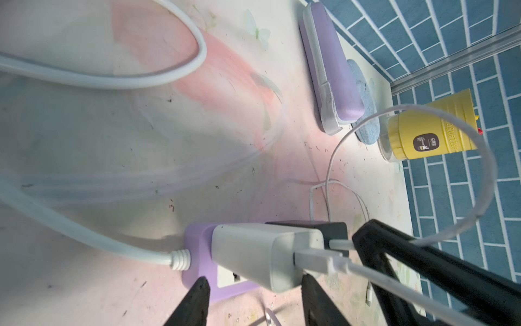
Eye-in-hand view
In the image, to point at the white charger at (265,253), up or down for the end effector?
up

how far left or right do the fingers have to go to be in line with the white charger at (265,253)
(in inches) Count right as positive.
0.2

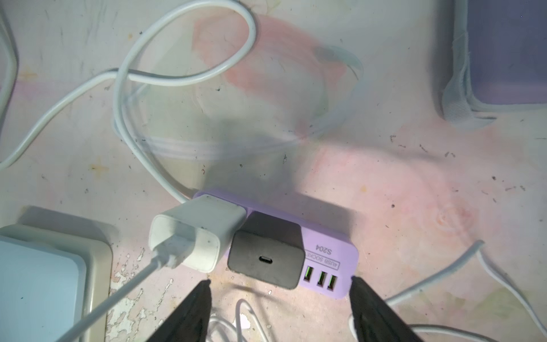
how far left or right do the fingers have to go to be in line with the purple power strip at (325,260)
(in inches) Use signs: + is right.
1.7

